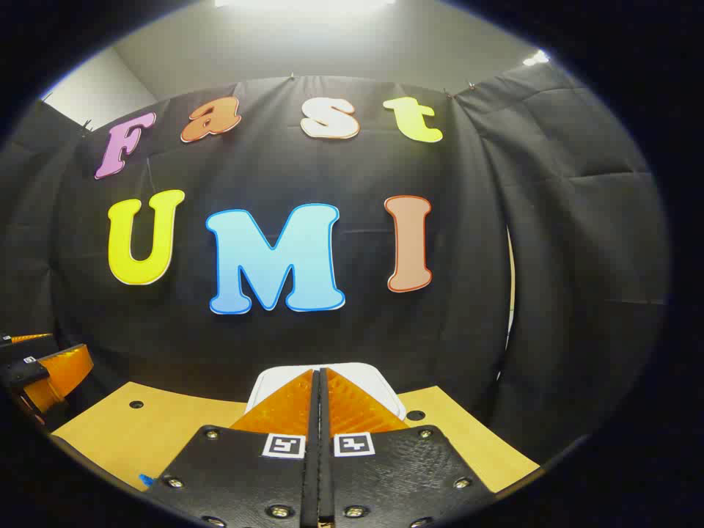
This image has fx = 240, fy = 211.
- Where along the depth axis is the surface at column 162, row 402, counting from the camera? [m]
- 0.424 meters.
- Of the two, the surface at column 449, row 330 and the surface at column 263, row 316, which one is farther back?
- The surface at column 449, row 330.
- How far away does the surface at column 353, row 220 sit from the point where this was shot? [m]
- 0.609 meters.
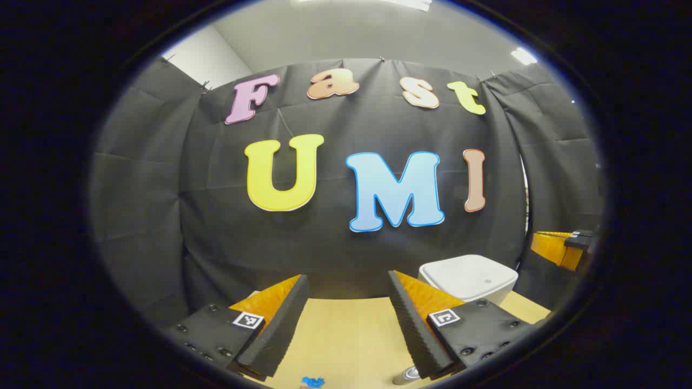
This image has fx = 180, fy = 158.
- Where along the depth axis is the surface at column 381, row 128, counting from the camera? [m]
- 0.613 meters.
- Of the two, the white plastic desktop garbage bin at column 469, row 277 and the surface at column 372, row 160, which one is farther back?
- The surface at column 372, row 160.
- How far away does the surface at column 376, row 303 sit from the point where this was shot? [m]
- 0.592 meters.
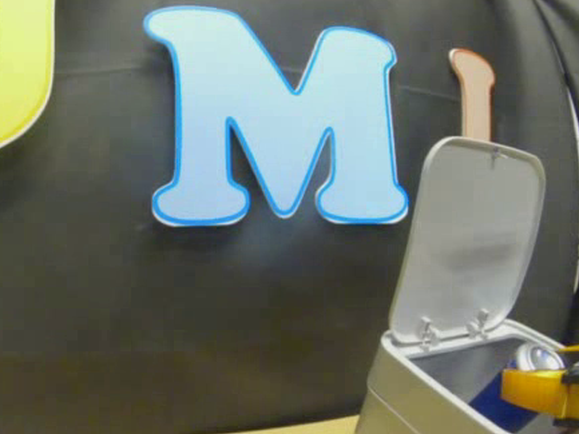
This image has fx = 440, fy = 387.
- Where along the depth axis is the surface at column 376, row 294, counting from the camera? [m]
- 0.612 meters.
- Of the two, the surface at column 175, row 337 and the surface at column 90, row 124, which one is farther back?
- The surface at column 175, row 337.
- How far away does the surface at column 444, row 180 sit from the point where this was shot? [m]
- 0.362 meters.
